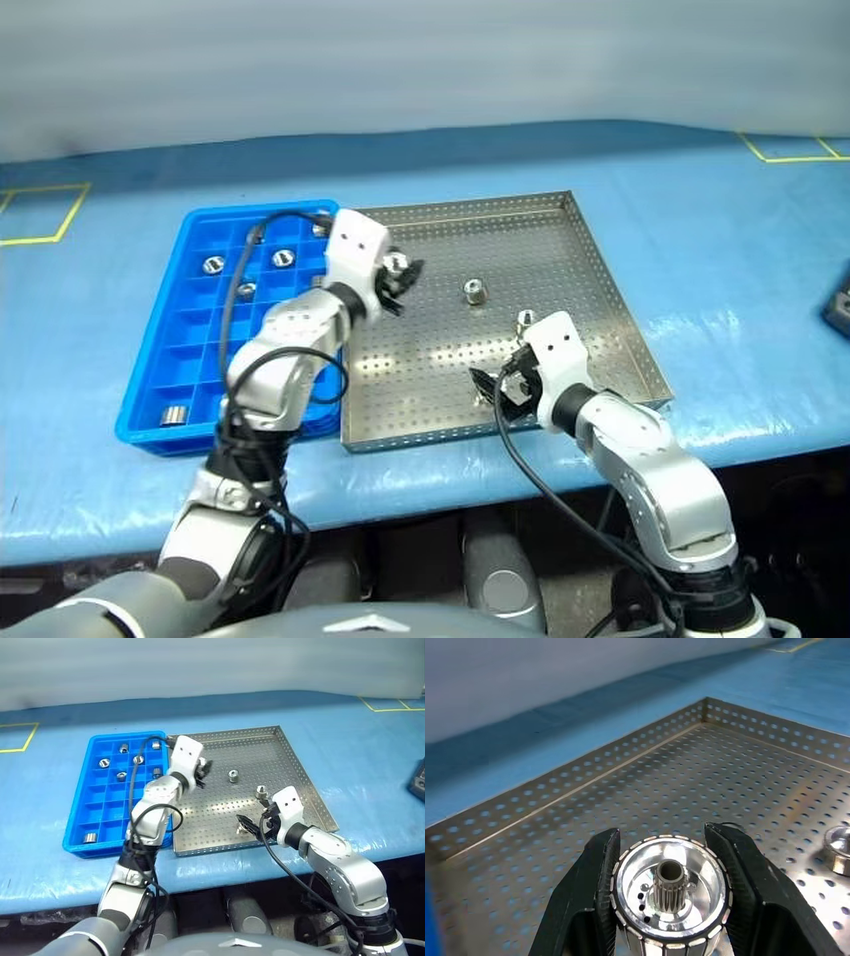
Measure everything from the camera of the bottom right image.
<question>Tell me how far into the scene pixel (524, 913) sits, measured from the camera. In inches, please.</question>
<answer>Depth: 7.8 in.</answer>
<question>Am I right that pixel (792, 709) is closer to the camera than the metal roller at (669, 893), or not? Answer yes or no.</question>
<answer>no</answer>
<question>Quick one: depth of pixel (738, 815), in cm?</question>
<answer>26.1 cm or so.</answer>
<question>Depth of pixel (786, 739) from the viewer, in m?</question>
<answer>Around 0.335 m.</answer>
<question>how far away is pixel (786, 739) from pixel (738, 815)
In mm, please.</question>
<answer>Approximately 150 mm.</answer>
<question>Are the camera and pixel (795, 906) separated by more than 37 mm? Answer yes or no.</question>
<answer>yes</answer>
